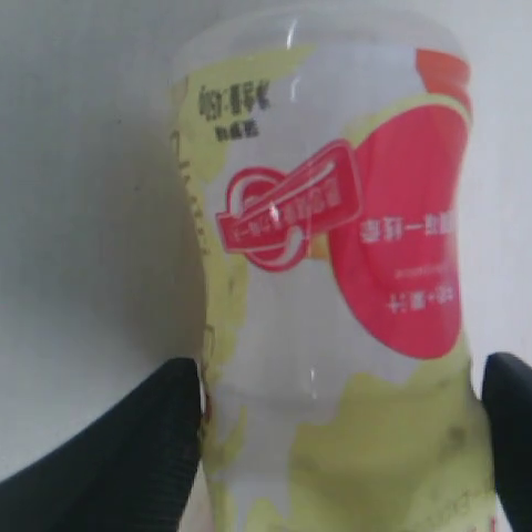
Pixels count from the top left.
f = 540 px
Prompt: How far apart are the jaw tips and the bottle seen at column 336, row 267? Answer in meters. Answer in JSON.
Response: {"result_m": 0.039}

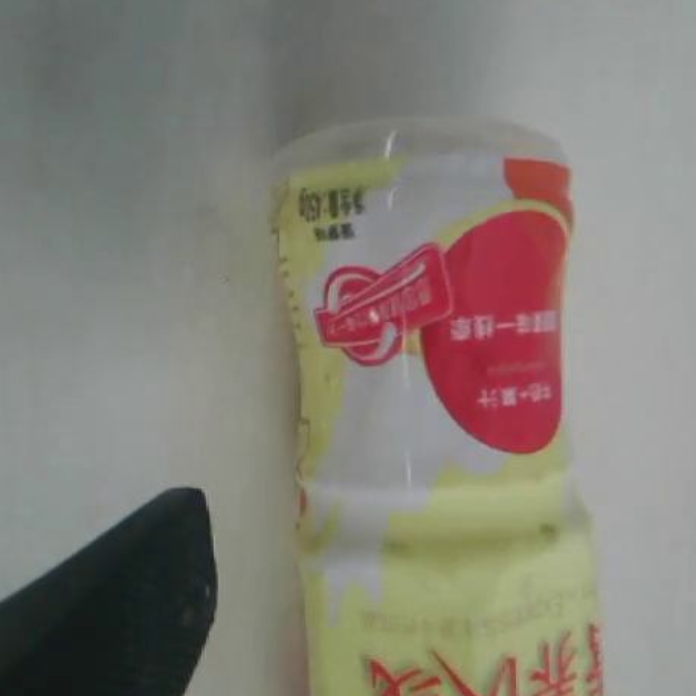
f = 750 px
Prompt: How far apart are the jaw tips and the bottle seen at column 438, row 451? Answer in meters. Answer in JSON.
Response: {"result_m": 0.021}

